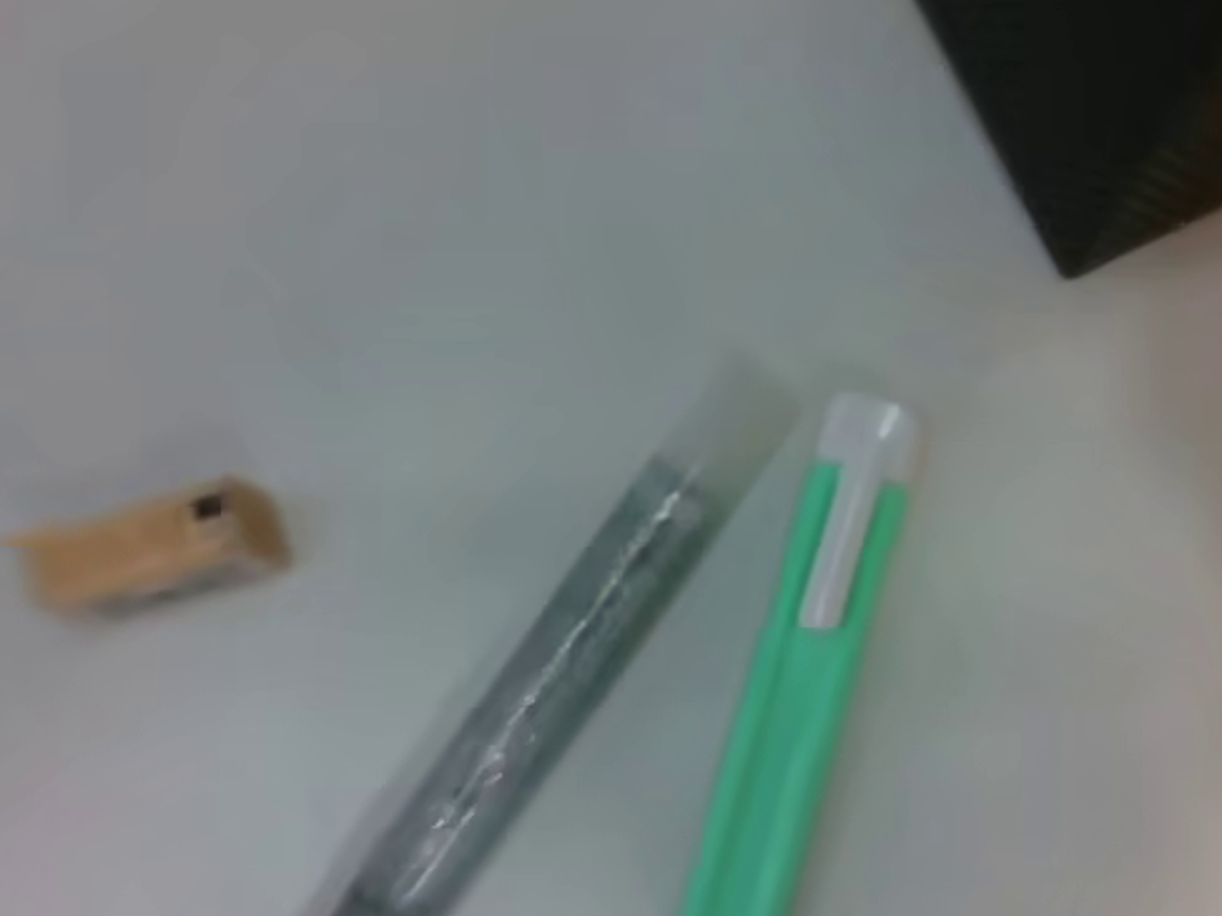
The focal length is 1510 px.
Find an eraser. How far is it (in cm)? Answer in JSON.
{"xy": [154, 545], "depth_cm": 22.0}
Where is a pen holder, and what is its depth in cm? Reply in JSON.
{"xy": [1155, 33], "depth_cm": 17.5}
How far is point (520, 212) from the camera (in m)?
0.245
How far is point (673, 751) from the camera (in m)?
0.234
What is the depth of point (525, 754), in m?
0.230
